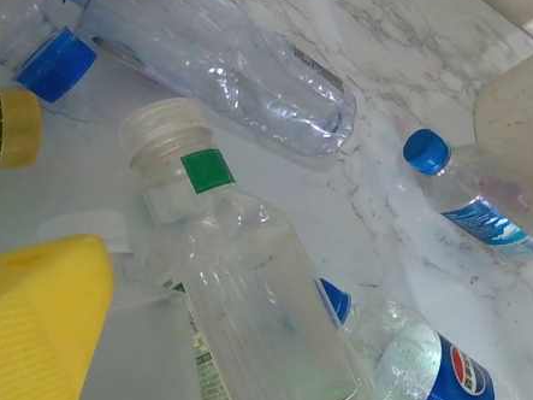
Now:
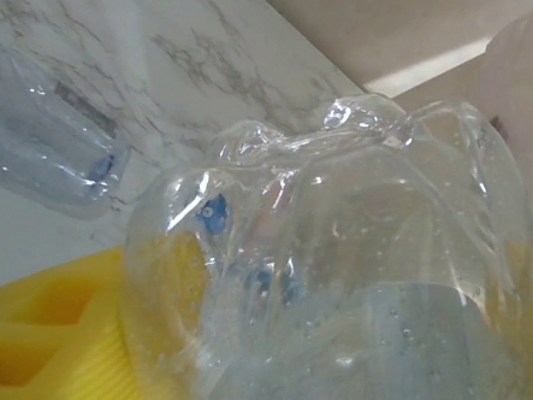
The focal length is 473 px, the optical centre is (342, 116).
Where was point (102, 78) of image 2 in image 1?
[307, 44]
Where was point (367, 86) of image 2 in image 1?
[527, 26]
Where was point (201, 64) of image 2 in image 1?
[380, 21]
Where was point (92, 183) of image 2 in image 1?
[330, 136]
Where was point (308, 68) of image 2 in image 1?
[470, 14]
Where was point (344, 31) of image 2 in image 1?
out of view
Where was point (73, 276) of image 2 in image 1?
on the gripper
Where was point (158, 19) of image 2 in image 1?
out of view
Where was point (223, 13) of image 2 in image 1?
out of view
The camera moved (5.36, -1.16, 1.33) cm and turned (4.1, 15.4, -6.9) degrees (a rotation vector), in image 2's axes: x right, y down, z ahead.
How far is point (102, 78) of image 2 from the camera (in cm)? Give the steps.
Same point in image 1: (307, 44)
Lens distortion: small
Corrected for the turn = (307, 44) rotated by (-4.1, -15.4, 6.9) degrees = (182, 64)
Parallax in x = 182 - 102 = 80 px
Pixels from centre = 182 - 342 = -160 px
Depth = (focal length * move right - pixels from centre * move ahead) / parallax = (473 * 5.36 - (-160) * 1.33) / 80 = (2535.28 - (-212.8)) / 80 = 2748.08 / 80 = 34.4 cm
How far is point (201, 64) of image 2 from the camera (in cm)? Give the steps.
Same point in image 1: (380, 21)
Lens distortion: small
Corrected for the turn = (380, 21) rotated by (-4.1, -15.4, 6.9) degrees = (261, 53)
Parallax in x = 261 - 201 = 60 px
Pixels from centre = 261 - 342 = -81 px
Depth = (focal length * move right - pixels from centre * move ahead) / parallax = (473 * 5.36 - (-81) * 1.33) / 60 = (2535.28 - (-107.73)) / 60 = 2643.01 / 60 = 44.1 cm
